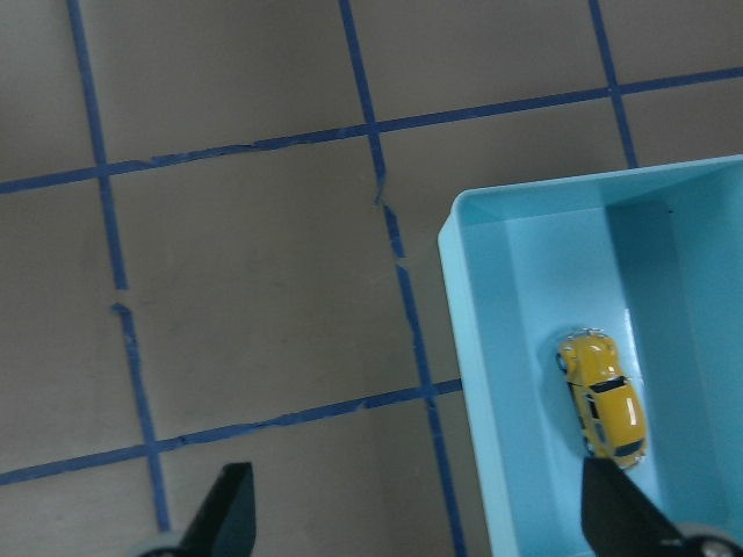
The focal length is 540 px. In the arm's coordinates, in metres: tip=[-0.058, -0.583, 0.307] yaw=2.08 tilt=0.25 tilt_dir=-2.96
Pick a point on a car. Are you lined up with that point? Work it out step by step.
Car: at (605, 395)
Where the gripper would land: (361, 398)
Gap right in the picture ≈ 0.196 m
Gap up in the picture ≈ 0.000 m
Picture right, in the arm's axes = (cos(yaw), sin(yaw)) = (cos(2.08), sin(2.08)) = (-0.487, 0.873)
Picture up, in the arm's axes = (-sin(yaw), cos(yaw)) = (-0.873, -0.487)
Move = gap right × picture right + gap up × picture up = 0.196 × (-0.487, 0.873) + 0.000 × (-0.873, -0.487) = (-0.095, 0.171) m
Target = tip + move = (-0.058, -0.583) + (-0.095, 0.171) = (-0.153, -0.412) m
Distance to move = √((-0.095)² + 0.171²) = 0.196 m
Lined up (within 0.02 m)? 0.196 ≥ 0.02, so no
